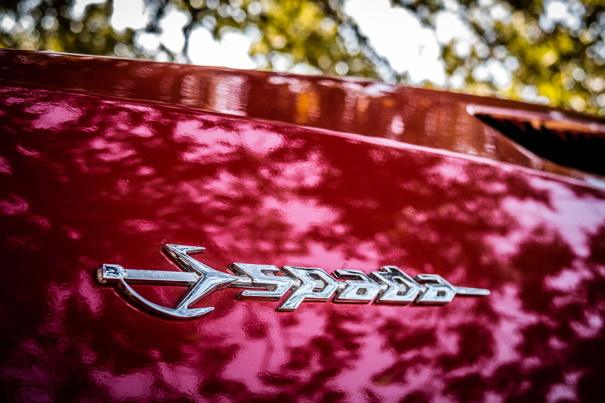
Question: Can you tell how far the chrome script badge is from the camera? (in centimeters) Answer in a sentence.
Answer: The distance between the camera and the chrome script badge comes out to 21.2 cm.

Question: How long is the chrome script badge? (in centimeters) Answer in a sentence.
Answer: The object referred to as the chrome script badge is roughly 17.0 cm long.

